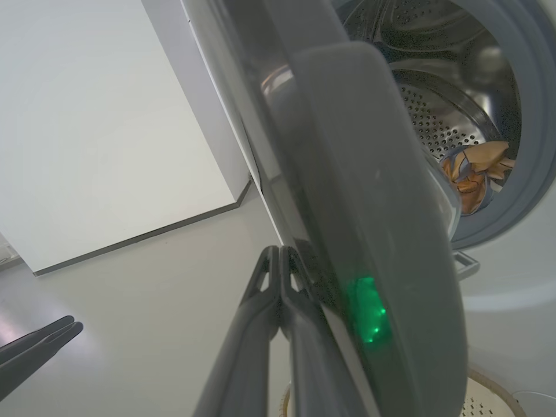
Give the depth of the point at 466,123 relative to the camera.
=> 0.58m
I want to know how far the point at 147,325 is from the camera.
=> 1.05m
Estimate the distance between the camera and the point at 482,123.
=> 0.56m
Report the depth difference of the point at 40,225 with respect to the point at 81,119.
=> 0.33m
